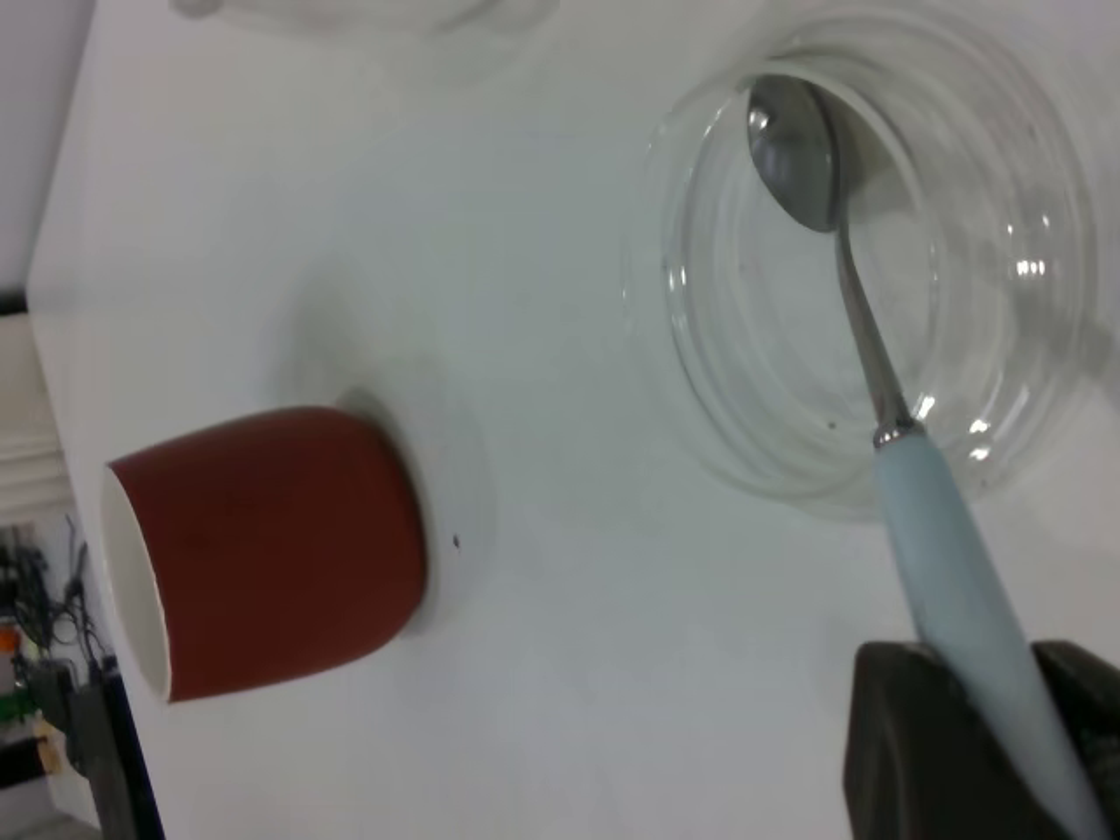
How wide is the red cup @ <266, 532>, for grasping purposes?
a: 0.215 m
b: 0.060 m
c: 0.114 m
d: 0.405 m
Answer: c
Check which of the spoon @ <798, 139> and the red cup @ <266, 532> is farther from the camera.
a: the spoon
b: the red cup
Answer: b
